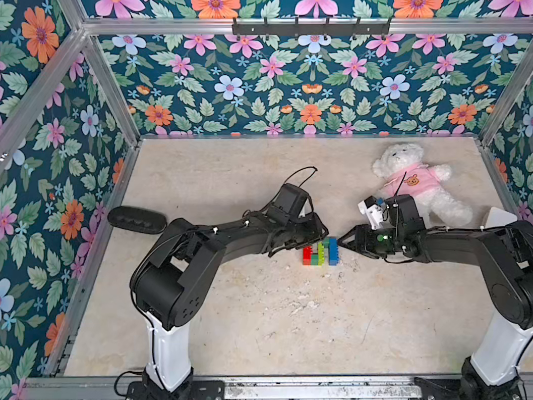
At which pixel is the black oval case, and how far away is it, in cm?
(141, 220), 98.5 cm
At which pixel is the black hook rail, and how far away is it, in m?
(238, 29), 0.929 m
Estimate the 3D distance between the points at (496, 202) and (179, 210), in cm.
91.1
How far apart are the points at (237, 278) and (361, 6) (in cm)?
74.6
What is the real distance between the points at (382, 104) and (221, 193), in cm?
57.3
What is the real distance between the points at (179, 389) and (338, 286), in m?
0.419
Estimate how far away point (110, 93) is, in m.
1.095
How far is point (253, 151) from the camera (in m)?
1.187
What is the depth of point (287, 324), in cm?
85.2
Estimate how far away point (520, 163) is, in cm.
109.4
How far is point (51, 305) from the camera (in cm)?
87.1
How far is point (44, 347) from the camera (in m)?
0.845
